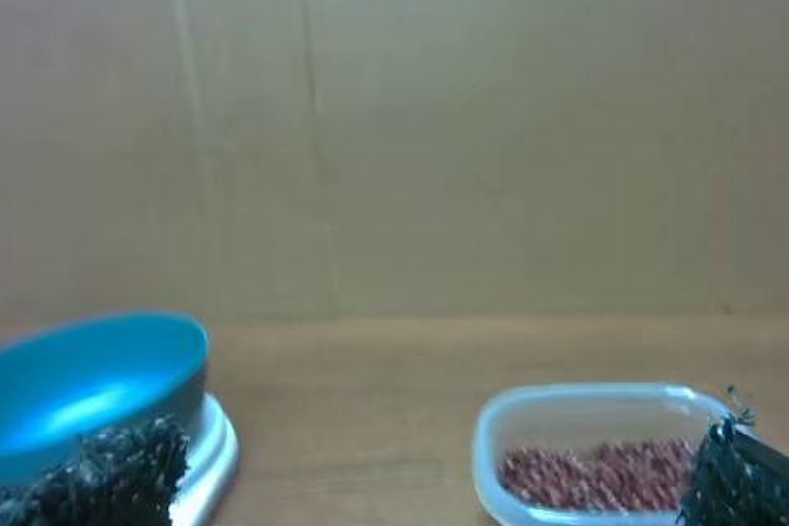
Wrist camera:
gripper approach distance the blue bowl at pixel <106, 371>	273 millimeters
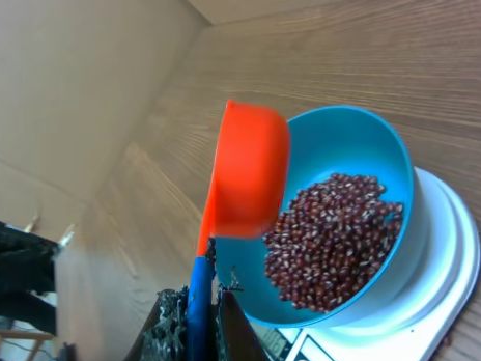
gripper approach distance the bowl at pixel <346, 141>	195 millimeters
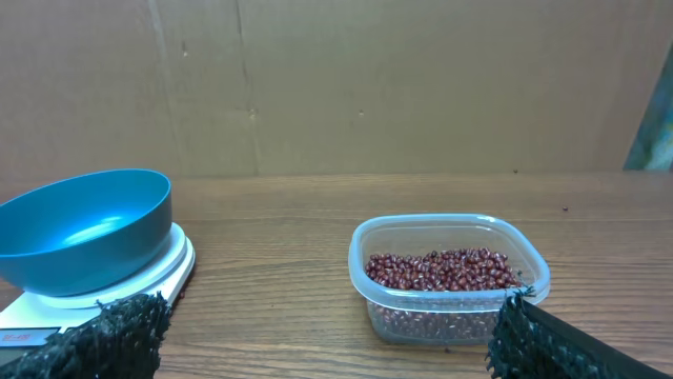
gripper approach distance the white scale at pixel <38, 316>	161 millimeters
